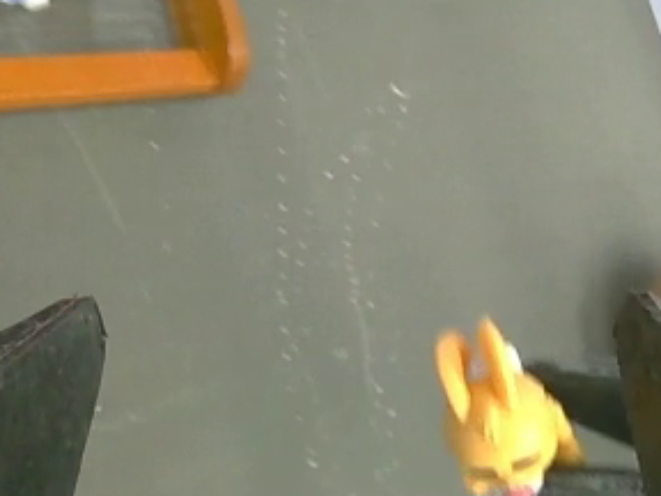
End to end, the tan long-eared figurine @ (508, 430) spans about 0.036 meters.
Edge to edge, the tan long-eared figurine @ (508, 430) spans 0.023 meters.
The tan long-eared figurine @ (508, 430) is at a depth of 0.178 meters.
